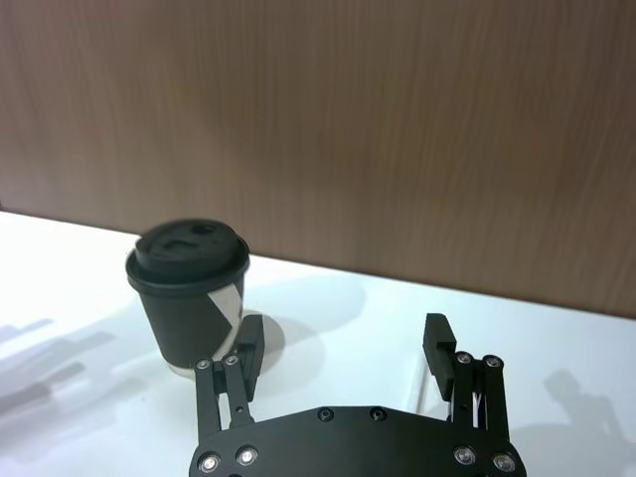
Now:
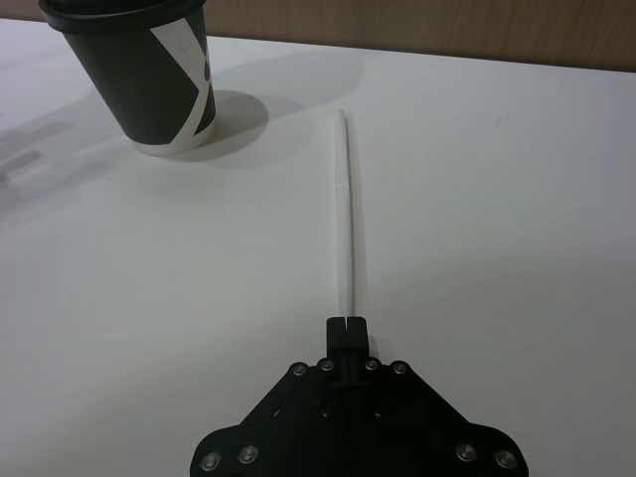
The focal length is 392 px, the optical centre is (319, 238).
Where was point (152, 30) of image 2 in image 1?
[208, 293]
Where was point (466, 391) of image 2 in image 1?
out of view
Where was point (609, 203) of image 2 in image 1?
[587, 450]
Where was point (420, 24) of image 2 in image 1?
[412, 261]
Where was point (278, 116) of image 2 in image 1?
[294, 341]
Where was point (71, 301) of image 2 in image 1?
out of view
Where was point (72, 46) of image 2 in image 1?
[142, 301]
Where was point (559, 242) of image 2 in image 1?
out of view
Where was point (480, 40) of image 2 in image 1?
[461, 276]
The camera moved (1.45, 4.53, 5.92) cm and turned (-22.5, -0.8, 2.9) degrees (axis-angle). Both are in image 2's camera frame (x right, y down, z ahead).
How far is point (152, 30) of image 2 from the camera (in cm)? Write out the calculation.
In image 1: (208, 293)
Lens distortion: small
Corrected for the turn = (208, 293) rotated by (22.5, 0.8, -2.9) degrees = (211, 142)
Shift in y = 142 - 30 = 112 px
Pixels from centre = 142 - 238 = -96 px
Depth = (focal length * move down - pixels from centre * move ahead) / shift = (392 * 4.53 - (-96) * 5.92) / 112 = (1775.76 - (-568.32)) / 112 = 2344.08 / 112 = 20.9 cm
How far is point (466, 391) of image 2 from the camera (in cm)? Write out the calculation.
In image 1: out of view, so can't triangulate
Estimated depth ~ 16.3 cm
